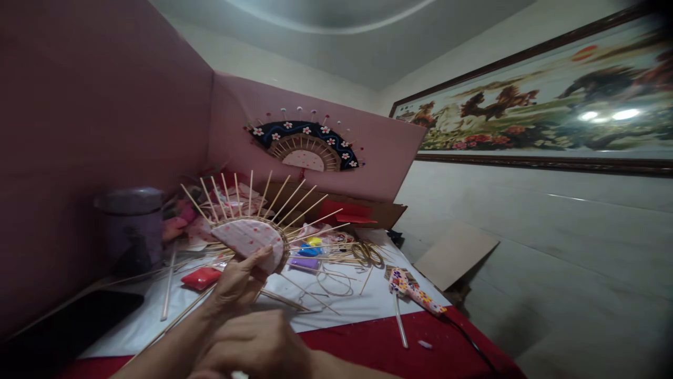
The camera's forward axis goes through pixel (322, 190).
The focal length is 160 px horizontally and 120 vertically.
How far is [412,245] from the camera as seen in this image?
163.0cm

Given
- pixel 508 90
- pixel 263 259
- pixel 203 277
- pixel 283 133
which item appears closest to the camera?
pixel 263 259

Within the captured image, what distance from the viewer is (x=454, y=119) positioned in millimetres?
1446

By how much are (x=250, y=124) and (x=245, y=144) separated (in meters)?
0.085

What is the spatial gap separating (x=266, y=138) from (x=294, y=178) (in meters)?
0.201

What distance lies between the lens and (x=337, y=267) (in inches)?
17.46

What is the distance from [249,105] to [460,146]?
1663 millimetres

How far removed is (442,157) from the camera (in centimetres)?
149.2

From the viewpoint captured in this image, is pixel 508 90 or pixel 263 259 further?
pixel 508 90

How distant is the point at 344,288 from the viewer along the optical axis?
1.217 ft

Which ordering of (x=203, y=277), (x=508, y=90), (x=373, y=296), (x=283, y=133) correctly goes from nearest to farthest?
(x=203, y=277)
(x=373, y=296)
(x=283, y=133)
(x=508, y=90)

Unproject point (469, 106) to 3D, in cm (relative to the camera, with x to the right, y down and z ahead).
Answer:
(119.6, -91.0, 134.1)

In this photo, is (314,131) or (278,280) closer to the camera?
(278,280)

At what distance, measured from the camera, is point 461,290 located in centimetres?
117.8

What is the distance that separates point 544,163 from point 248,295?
1.678 metres

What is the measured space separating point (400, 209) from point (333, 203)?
0.326 m

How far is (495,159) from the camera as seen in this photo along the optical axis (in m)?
1.169

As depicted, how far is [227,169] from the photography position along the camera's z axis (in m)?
0.587

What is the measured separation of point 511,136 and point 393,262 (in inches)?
56.32

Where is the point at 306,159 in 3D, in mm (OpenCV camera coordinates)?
(-58, -147, 582)

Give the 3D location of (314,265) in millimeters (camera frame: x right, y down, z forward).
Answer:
(-22, 250, 410)

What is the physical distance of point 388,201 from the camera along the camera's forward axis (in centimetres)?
71.6
